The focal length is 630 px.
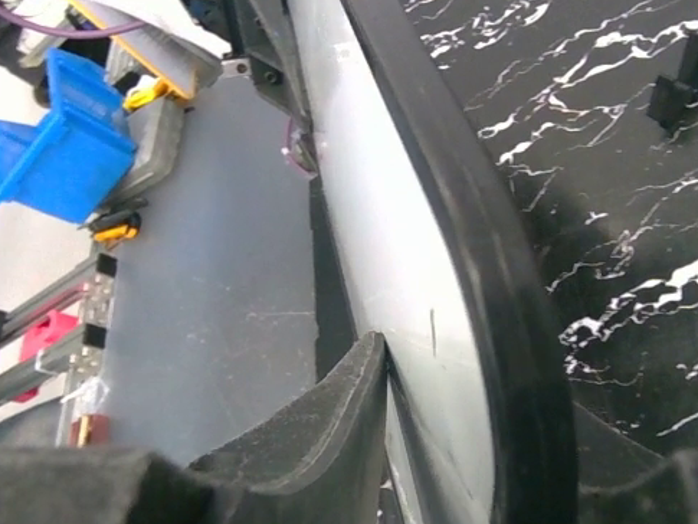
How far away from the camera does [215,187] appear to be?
82.5 cm

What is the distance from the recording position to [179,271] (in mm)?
811

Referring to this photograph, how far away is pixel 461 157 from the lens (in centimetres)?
7.2

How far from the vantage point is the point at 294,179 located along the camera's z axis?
71.3cm

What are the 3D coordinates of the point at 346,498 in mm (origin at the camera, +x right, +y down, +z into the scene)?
(0, 26, 69)

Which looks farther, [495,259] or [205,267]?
[205,267]

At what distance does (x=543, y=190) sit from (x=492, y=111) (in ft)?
0.351

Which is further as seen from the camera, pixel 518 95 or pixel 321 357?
pixel 321 357

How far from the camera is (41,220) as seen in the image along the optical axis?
1237 mm

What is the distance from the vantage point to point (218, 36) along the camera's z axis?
0.537m

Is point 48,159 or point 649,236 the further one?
point 48,159

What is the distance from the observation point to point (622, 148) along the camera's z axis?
43.9cm

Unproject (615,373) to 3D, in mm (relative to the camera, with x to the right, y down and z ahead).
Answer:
(172, 72, 383)

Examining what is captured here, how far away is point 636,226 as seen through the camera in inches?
16.06

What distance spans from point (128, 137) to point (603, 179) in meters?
0.704

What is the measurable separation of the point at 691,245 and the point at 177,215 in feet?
2.174

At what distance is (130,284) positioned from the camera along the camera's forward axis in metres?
0.885

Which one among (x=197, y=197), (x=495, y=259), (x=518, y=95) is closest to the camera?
(x=495, y=259)

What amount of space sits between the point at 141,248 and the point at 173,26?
0.384m

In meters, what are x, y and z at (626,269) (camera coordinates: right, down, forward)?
(0.189, 0.005, 0.403)

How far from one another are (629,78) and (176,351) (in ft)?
1.836

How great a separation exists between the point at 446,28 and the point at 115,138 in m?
0.489

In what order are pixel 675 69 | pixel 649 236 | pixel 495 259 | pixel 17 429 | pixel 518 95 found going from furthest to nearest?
pixel 17 429, pixel 518 95, pixel 675 69, pixel 649 236, pixel 495 259
